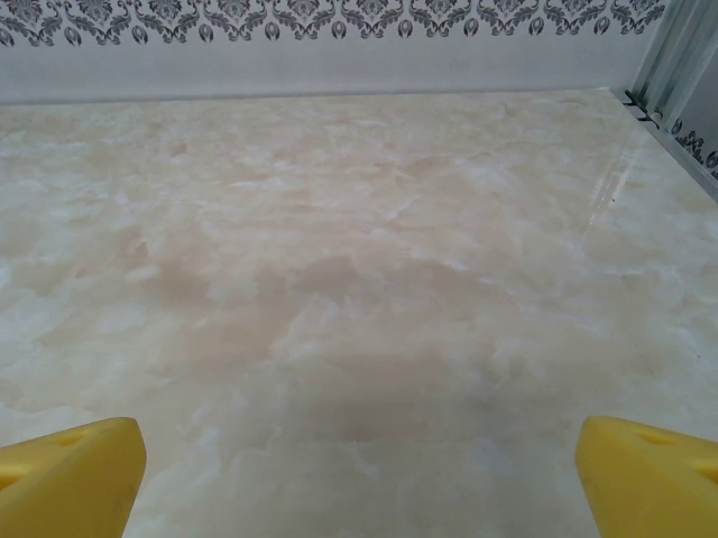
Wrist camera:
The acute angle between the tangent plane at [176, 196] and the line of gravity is 90 deg.
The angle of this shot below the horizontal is 46 deg.
